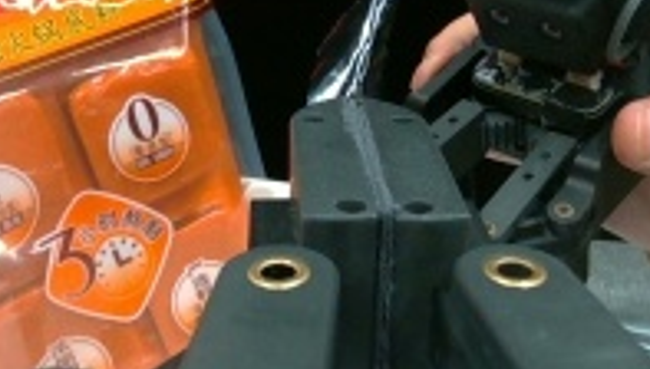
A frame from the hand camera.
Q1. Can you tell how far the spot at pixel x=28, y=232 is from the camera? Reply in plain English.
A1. The depth is 0.276 m.

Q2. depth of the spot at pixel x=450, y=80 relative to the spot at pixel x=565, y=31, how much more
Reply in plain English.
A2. That's about 0.036 m.

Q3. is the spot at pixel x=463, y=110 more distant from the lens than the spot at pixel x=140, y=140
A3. Nope.

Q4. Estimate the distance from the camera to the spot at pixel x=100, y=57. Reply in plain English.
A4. Estimated at 0.283 m.

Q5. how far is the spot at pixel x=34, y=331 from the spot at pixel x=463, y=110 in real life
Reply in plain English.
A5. The distance is about 0.188 m.

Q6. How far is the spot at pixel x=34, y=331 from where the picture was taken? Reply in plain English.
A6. It's about 0.283 m away.

